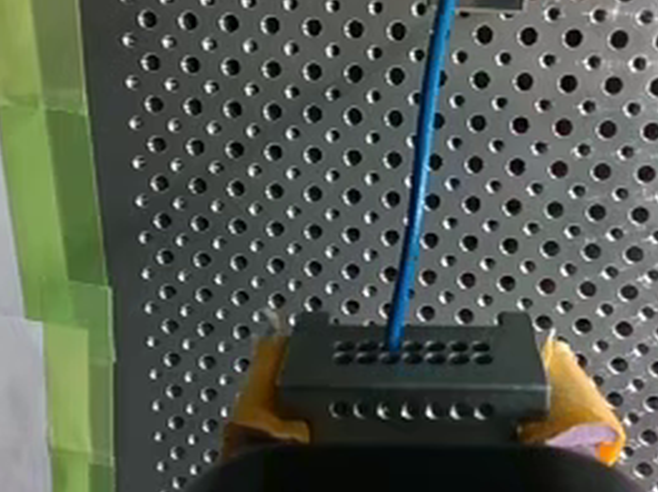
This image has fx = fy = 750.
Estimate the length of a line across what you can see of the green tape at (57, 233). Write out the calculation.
True span ~ 4.7 cm
Edges: (16, 238), (99, 230)
Span in the image = sqrt((99 - 16)**2 + (238 - 230)**2) = 83 px
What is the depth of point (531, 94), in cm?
35.2
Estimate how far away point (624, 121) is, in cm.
35.1
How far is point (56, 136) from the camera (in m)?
0.387
